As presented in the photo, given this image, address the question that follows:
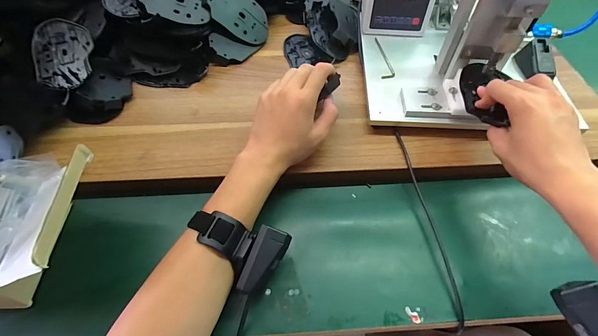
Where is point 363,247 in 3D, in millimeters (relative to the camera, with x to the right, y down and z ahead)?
(80, 97, 388)

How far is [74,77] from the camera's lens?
0.467m

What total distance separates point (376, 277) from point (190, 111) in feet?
1.146

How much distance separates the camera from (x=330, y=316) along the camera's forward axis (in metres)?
0.347

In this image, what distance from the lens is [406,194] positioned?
0.424 m

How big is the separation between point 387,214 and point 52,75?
0.506m

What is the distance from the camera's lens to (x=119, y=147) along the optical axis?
439 millimetres

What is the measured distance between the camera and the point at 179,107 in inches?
19.15

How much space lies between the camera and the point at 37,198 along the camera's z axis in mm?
347

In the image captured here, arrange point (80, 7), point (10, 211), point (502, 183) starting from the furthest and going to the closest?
point (80, 7) > point (502, 183) > point (10, 211)

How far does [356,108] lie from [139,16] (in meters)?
0.366

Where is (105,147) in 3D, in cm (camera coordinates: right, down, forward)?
(-25.3, -2.6, 43.3)

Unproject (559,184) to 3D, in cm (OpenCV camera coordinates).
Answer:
(24.1, 1.6, 28.3)

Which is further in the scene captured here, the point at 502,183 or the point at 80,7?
the point at 80,7

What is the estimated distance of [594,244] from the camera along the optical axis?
0.259 metres

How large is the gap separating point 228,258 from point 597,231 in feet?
1.096

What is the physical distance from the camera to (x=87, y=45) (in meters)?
0.485

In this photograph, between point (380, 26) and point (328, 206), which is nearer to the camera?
point (328, 206)

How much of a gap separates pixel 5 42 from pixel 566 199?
0.752m

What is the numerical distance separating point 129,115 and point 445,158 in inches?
17.82

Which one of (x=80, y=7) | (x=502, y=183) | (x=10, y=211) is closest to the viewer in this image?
(x=10, y=211)

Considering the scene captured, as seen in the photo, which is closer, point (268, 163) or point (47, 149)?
point (268, 163)

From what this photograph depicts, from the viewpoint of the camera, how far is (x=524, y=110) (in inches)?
11.95
